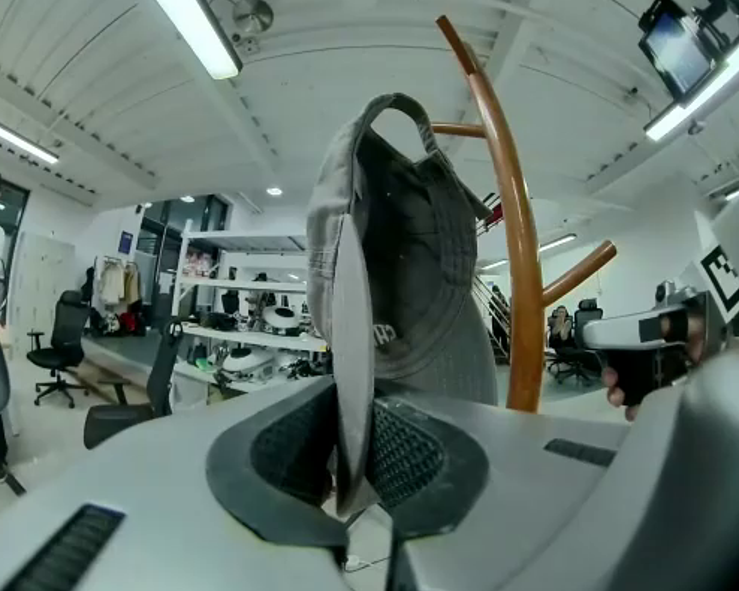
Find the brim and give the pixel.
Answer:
(349, 335)

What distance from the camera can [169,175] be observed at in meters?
2.07

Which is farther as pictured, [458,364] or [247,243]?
[247,243]

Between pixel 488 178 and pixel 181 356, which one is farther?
pixel 488 178

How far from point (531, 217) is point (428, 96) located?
6.179 ft

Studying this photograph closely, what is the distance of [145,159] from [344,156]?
134.10 inches

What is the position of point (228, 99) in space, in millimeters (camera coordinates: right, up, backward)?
(-994, 1423, -1081)

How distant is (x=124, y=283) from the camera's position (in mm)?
2900

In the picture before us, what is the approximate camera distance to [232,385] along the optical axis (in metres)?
1.55

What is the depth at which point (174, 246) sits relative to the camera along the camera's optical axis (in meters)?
4.48

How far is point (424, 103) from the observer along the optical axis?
1.45 metres

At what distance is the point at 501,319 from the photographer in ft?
15.53

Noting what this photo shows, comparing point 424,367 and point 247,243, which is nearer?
point 424,367

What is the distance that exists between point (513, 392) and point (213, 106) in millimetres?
2428

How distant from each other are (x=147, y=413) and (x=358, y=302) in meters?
1.75

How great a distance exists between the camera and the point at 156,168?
1841mm

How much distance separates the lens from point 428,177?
0.16 m

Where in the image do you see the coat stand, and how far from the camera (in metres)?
[512, 231], 0.211 metres

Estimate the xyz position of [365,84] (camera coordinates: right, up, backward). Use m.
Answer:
(0.026, 1.540, -1.257)
